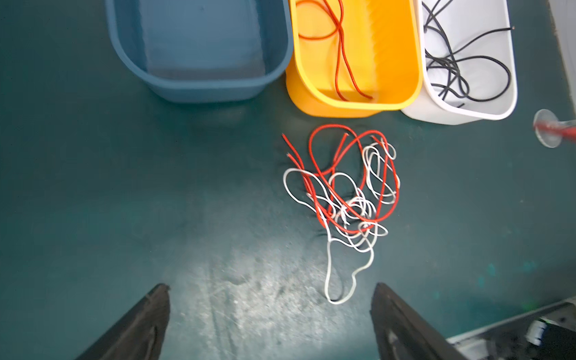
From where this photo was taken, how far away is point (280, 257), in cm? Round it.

Approximately 27 cm

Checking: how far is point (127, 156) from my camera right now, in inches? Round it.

Approximately 9 in

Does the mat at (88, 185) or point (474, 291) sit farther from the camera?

Point (474, 291)

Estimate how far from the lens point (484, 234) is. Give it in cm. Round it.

Approximately 38 cm

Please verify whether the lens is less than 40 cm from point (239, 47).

Yes

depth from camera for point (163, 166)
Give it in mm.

Approximately 234 mm

